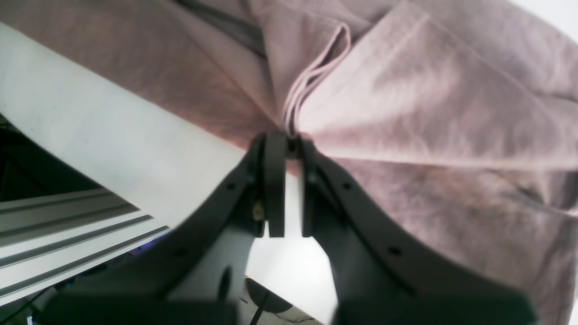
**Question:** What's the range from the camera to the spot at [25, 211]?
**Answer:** Approx. 21.5 centimeters.

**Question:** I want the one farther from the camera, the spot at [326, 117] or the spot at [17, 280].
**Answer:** The spot at [17, 280].

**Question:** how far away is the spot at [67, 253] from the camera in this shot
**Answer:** Approx. 22.5 centimeters.

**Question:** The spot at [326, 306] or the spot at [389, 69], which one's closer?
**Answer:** The spot at [389, 69].

